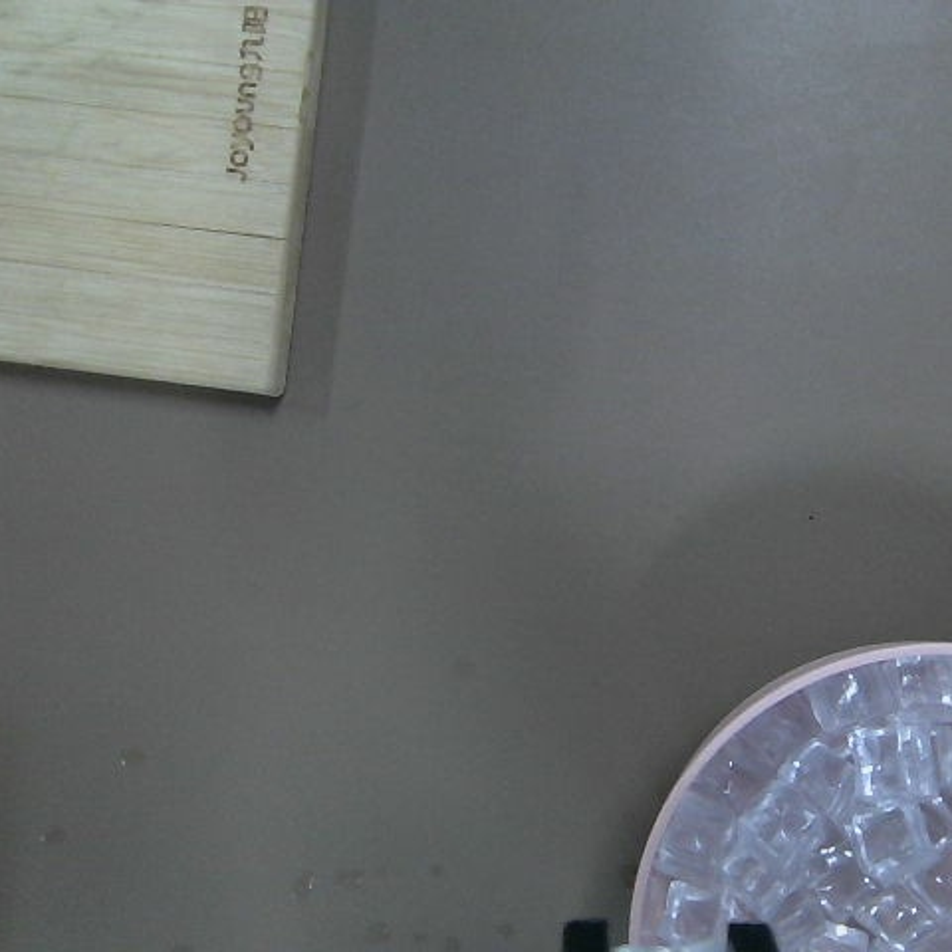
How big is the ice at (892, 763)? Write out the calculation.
Actual size ≈ 2.7 cm
Edges: (855, 769), (933, 757)
Size in pixels = √((933 - 855)² + (769 - 757)²) = 79 px
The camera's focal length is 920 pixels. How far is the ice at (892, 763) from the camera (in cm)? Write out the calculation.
Distance from the camera = focal length · actual size / size in pixels = 920 · 2.7 / 79 = 31.4 cm
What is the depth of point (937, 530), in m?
0.378
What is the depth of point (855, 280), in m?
0.376
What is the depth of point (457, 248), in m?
0.387
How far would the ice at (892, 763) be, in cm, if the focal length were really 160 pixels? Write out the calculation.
Distance from the camera = focal length · actual size / size in pixels = 160 · 2.7 / 79 = 5.5 cm
